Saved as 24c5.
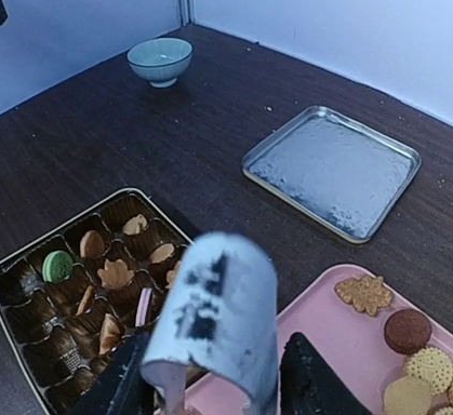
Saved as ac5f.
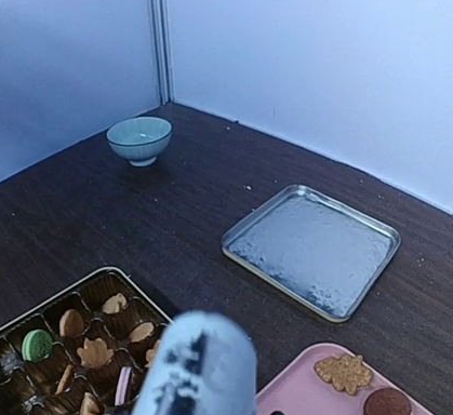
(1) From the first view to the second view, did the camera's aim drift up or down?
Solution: up
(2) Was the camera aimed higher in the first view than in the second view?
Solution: no
